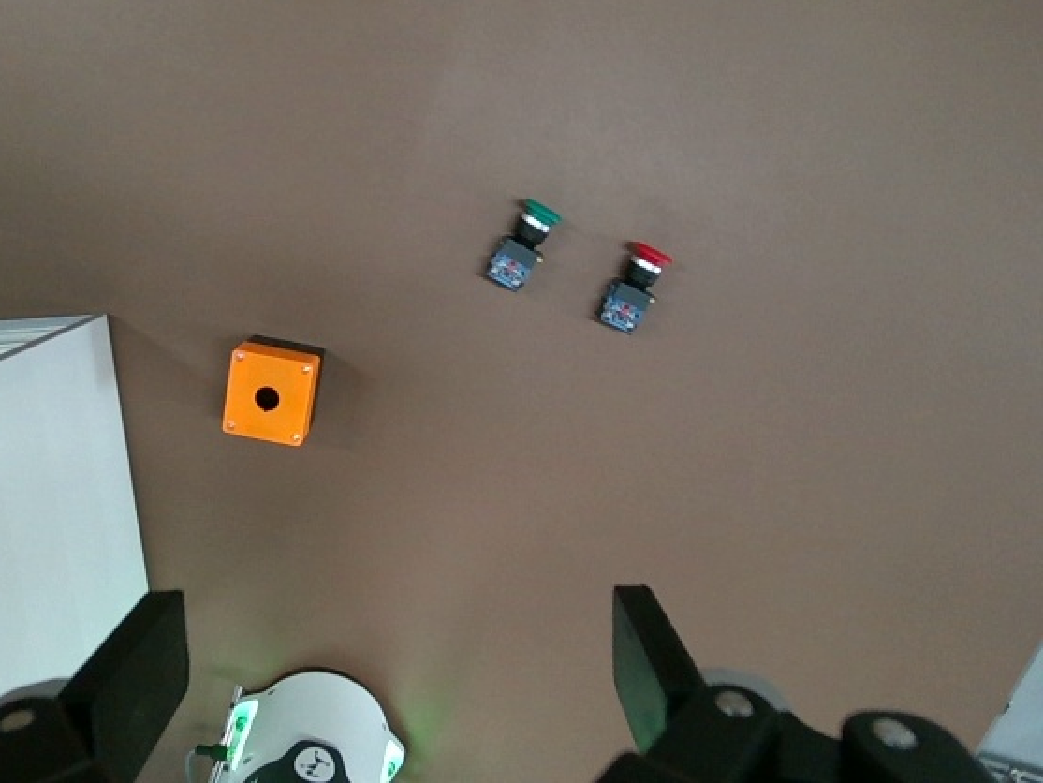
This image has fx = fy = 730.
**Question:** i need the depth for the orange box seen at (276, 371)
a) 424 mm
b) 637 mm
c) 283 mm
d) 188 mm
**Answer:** b

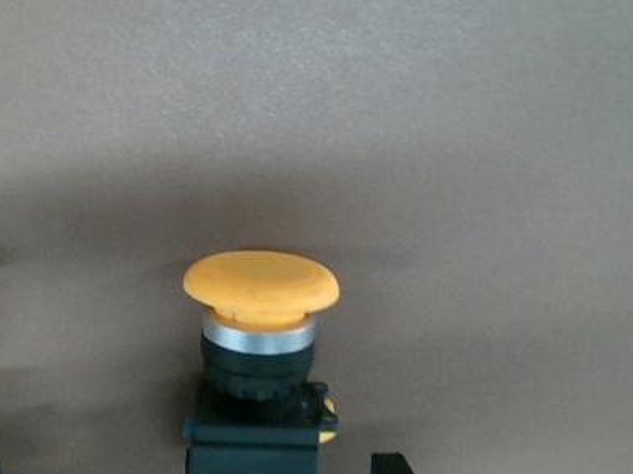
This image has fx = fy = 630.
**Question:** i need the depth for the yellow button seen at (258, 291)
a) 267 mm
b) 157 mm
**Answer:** b

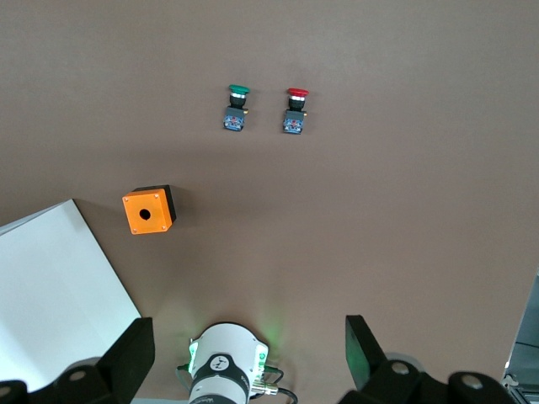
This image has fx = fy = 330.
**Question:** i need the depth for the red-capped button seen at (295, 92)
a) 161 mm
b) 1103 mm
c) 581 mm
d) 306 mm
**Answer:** c

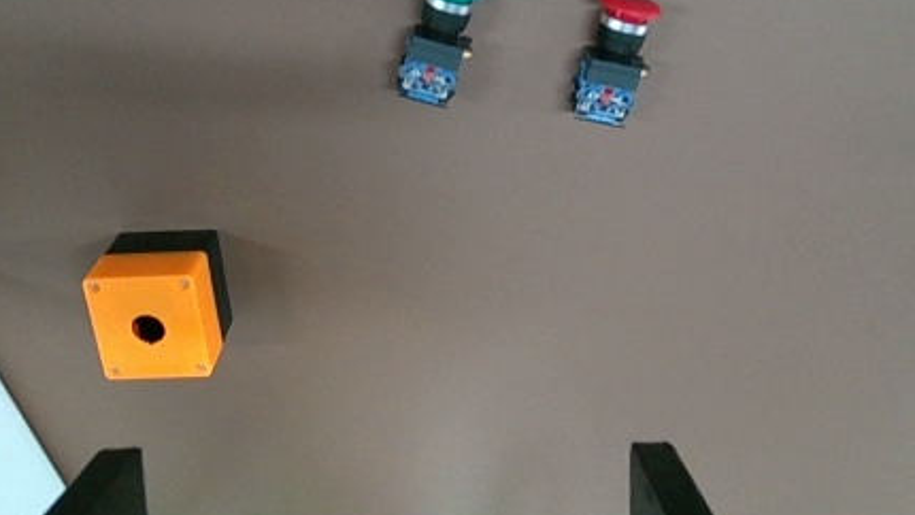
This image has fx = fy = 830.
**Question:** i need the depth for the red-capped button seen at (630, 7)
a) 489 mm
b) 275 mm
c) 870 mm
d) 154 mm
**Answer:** a

